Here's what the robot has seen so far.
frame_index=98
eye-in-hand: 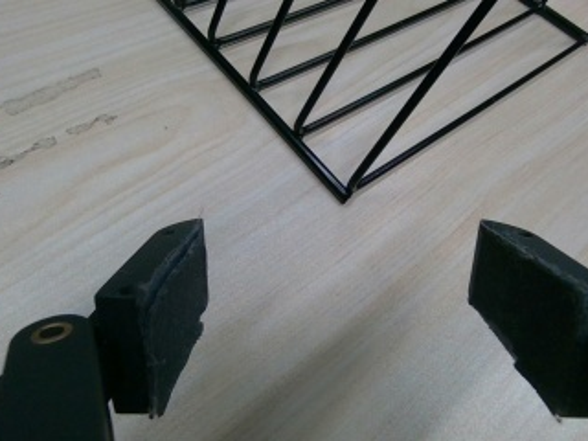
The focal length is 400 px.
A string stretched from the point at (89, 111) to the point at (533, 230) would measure 18.7 centimetres.
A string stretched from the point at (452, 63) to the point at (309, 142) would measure 9.7 centimetres.
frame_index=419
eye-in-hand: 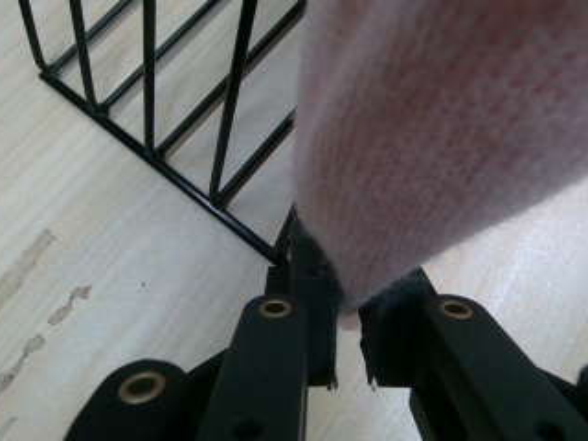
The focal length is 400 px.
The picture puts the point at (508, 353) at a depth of 6.0 centimetres.
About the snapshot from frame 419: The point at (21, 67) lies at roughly 17.9 centimetres from the camera.
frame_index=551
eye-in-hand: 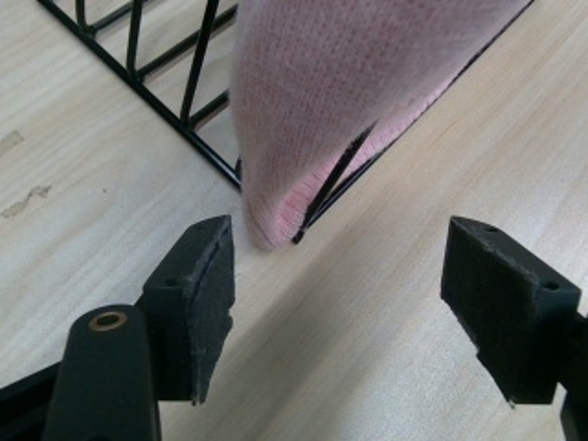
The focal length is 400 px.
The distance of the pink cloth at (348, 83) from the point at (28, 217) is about 13.7 centimetres.
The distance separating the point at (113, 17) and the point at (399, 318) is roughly 18.1 centimetres.
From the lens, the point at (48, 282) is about 14.5 centimetres away.
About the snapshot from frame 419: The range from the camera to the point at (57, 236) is 15.8 centimetres.
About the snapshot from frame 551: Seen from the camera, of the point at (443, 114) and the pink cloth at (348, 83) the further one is the point at (443, 114).
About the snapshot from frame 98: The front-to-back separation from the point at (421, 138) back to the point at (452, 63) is 2.8 centimetres.
